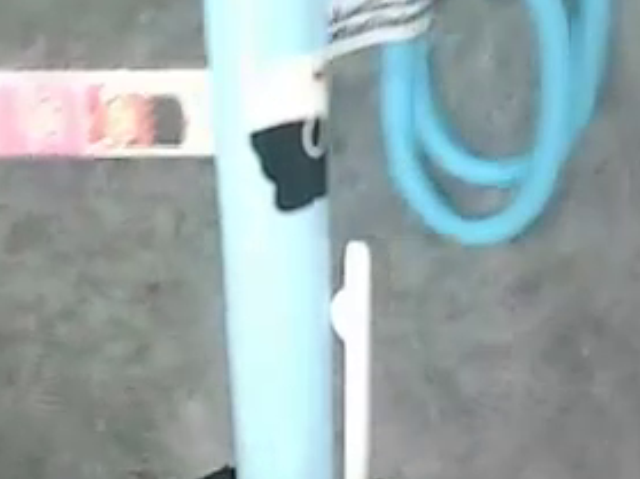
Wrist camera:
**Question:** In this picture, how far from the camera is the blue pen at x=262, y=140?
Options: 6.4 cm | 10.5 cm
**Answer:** 10.5 cm

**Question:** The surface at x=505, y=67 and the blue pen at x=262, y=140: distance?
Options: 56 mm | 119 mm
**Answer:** 119 mm

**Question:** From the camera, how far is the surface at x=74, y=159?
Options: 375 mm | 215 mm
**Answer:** 215 mm

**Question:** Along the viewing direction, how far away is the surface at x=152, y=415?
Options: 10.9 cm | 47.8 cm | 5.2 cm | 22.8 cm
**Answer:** 22.8 cm

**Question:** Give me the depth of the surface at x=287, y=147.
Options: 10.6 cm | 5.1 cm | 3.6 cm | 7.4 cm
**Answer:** 10.6 cm

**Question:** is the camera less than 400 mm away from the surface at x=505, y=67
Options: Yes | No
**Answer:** Yes

